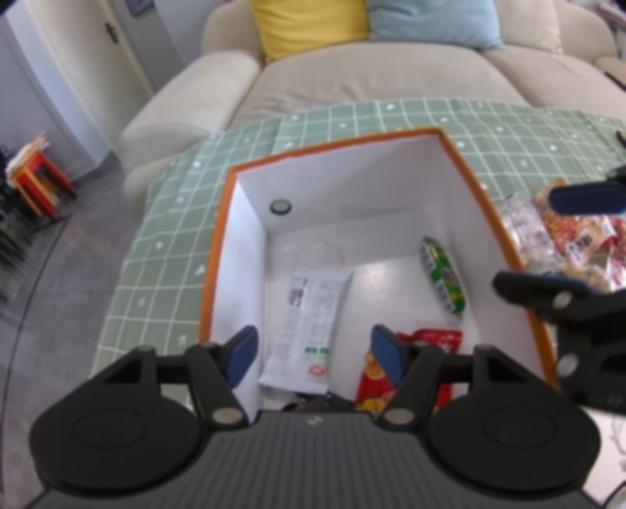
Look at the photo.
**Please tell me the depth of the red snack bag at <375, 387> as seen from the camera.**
It's 21.7 centimeters away.

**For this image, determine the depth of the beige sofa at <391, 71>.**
56.7 centimeters.

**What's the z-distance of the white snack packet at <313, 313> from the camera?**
About 28.5 centimeters.

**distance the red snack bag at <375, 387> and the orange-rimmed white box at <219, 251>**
Straight line: 16.7 centimeters.

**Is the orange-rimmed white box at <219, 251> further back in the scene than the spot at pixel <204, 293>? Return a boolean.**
True

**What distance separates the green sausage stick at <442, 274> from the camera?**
I'd estimate 26.0 centimeters.

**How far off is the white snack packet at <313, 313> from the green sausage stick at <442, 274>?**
I get 13.2 centimeters.

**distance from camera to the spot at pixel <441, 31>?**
Its depth is about 62.0 centimeters.

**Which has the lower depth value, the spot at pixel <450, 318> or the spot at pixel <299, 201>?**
The spot at pixel <450, 318> sits closer.

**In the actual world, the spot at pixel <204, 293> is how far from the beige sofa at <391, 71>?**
It's about 65.7 centimeters.

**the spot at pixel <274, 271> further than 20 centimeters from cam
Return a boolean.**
True

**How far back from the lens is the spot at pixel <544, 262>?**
24.4 centimeters or so.

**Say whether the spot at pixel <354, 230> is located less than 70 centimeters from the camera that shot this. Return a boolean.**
True

